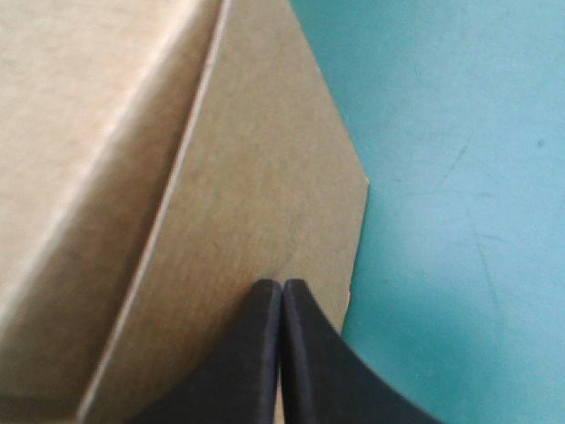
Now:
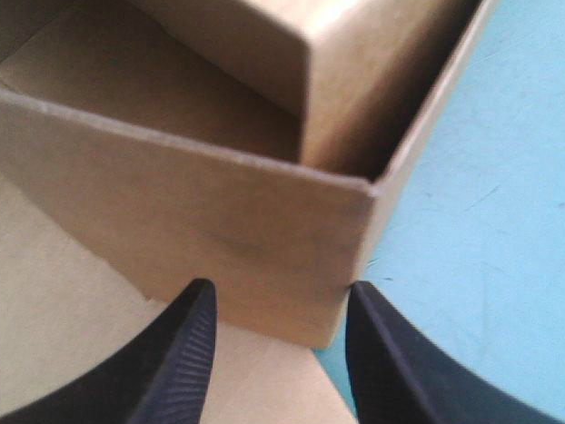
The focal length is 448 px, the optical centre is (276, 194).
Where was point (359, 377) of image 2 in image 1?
on the gripper
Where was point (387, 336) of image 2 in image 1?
on the gripper
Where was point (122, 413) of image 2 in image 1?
on the gripper
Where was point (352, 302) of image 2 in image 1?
on the gripper
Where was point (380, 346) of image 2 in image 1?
on the gripper
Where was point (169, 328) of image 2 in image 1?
on the gripper
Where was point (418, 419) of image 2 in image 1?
on the gripper
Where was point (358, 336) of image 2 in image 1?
on the gripper
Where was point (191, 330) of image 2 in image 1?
on the gripper
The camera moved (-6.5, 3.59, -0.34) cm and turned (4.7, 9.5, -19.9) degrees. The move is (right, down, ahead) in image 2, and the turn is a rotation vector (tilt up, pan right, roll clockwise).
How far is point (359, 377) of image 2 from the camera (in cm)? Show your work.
Match in image 1: it moves with the camera, so can't triangulate
Depth by eye ~ 10.5 cm
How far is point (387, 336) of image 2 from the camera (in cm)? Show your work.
Match in image 1: it moves with the camera, so can't triangulate
Depth by eye ~ 9.0 cm
